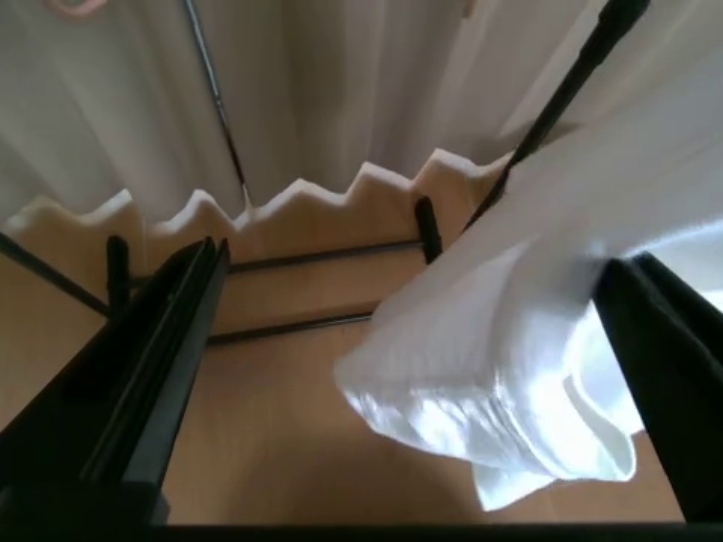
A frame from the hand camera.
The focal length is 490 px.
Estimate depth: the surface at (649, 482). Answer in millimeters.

The depth is 1102 mm.

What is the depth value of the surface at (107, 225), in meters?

It's roughly 1.223 m from the lens.

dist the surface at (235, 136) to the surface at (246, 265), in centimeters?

About 35.6 cm apart.

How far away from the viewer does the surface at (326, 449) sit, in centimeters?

It's roughly 107.7 cm from the lens.

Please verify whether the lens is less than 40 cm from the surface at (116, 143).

no

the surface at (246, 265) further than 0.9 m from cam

yes

